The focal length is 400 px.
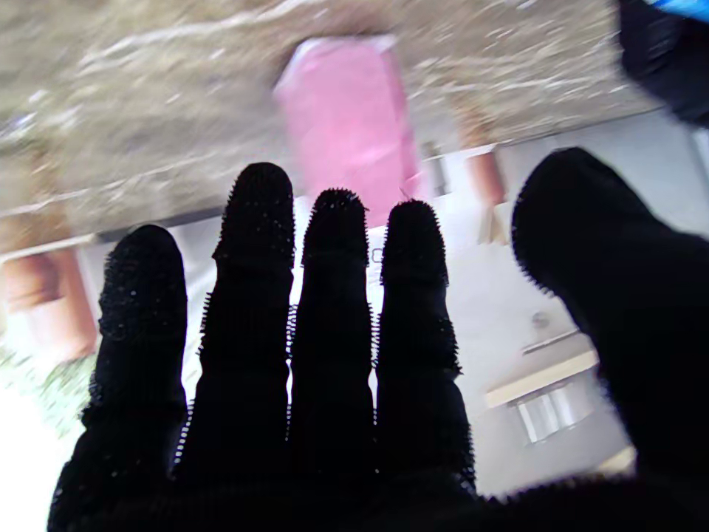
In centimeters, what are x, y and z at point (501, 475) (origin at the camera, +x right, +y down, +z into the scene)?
(25.3, 36.2, 71.6)

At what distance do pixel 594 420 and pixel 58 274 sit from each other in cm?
93.7

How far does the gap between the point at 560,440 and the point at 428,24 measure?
2.516 feet

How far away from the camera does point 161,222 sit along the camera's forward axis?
1.746 feet

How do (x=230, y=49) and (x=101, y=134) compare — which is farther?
(x=101, y=134)

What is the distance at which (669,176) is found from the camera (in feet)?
2.964

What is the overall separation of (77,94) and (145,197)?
0.729ft

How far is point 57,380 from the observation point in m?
0.535

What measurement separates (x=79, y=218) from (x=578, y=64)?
0.498m

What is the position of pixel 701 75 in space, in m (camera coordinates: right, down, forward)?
(0.149, -0.082, 0.181)

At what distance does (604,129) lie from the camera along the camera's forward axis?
2.856 feet

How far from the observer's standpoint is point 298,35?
196 mm

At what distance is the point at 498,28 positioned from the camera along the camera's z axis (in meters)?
0.252

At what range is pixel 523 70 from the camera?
1.122 ft

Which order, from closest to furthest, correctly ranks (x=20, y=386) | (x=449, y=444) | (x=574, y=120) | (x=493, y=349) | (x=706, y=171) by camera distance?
(x=449, y=444) → (x=20, y=386) → (x=574, y=120) → (x=493, y=349) → (x=706, y=171)

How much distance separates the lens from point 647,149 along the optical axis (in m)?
0.897

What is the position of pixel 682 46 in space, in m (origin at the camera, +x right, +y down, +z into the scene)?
(0.138, -0.092, 0.177)

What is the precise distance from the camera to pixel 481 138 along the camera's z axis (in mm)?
577

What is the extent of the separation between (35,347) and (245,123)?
1.609ft

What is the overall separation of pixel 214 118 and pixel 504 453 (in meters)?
0.718

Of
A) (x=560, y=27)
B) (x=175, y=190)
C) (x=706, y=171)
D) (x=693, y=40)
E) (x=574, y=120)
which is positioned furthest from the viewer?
(x=706, y=171)

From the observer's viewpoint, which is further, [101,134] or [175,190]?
[175,190]

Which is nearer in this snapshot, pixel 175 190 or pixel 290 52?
pixel 290 52
